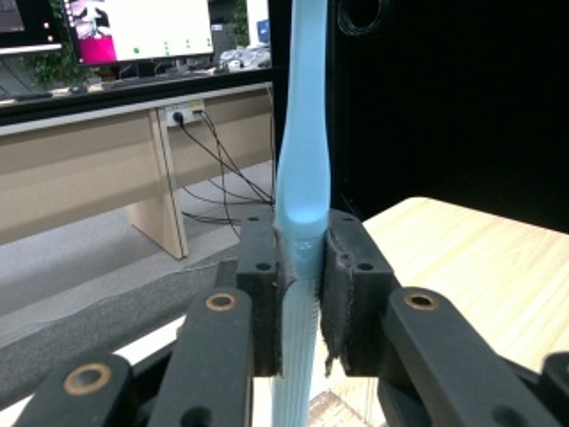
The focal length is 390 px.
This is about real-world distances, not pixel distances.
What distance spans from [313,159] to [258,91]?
173.5cm

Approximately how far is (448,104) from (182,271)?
4.007 feet

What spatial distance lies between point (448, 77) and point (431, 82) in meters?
0.05

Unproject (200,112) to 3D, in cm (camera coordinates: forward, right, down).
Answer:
(154.5, -34.3, -40.6)

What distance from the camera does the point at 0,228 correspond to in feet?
4.01

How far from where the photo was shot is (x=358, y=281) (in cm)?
7.7

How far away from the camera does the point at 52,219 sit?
52.00 inches

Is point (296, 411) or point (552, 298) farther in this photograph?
point (552, 298)

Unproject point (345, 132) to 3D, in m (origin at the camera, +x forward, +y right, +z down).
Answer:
(1.394, 0.217, -0.289)

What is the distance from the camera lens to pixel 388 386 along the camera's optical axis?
0.246 ft

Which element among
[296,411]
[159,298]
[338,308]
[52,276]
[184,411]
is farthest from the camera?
[52,276]

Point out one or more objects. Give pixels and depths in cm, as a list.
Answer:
- pale wood desk (504, 267): 43.1 cm
- toothbrush handle (301, 205): 8.9 cm
- light wooden bench (24, 178): 121.8 cm

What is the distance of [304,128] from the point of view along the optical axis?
0.274 ft

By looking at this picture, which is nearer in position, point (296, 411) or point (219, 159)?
point (296, 411)

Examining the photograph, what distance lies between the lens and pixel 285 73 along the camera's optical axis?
1226 mm

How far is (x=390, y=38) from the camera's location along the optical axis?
1173mm

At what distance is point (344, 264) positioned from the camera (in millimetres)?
80

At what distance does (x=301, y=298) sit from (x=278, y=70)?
1.20 metres
